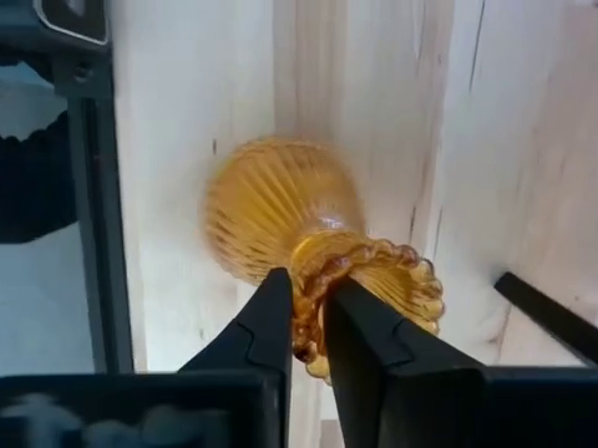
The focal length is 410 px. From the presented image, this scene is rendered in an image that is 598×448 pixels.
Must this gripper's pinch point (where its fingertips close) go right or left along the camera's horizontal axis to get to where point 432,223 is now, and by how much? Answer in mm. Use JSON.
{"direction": "right", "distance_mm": 55}

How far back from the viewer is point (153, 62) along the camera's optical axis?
6.21 inches

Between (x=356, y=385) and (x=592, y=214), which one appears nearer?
(x=356, y=385)

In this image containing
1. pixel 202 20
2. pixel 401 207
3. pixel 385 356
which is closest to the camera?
pixel 385 356

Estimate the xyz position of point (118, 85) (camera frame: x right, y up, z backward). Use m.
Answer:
(-0.073, 0.056, -0.159)

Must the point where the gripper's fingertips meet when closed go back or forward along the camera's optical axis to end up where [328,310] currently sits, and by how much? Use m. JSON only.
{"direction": "back", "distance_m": 0.019}

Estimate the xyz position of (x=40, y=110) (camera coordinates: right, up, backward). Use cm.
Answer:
(-10.7, 4.7, -16.1)

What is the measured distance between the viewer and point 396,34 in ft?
0.53

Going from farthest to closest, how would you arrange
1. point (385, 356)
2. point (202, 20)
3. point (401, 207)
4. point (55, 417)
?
point (401, 207), point (202, 20), point (385, 356), point (55, 417)

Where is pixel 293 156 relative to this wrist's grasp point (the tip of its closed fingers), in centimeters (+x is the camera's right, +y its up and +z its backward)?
(-0.6, 4.3, -4.2)

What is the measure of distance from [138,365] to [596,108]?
235 millimetres

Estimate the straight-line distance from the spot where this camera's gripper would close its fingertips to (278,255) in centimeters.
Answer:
2.1

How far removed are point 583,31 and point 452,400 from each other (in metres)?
0.18

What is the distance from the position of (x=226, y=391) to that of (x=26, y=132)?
17.9 centimetres

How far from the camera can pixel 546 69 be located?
167 mm

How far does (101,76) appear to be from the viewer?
6.09 inches

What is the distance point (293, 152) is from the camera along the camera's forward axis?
6.05 inches

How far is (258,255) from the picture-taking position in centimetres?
13.1

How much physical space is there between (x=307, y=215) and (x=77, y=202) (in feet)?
0.36

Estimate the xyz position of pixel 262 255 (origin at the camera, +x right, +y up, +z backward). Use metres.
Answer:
(-0.012, -0.010, -0.130)

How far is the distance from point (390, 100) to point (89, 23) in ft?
0.39

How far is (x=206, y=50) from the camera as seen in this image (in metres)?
0.16

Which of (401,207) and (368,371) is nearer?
(368,371)

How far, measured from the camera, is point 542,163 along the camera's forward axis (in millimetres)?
178

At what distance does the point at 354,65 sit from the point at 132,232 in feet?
0.39

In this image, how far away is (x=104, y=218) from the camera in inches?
6.87

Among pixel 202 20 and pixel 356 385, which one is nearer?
pixel 356 385
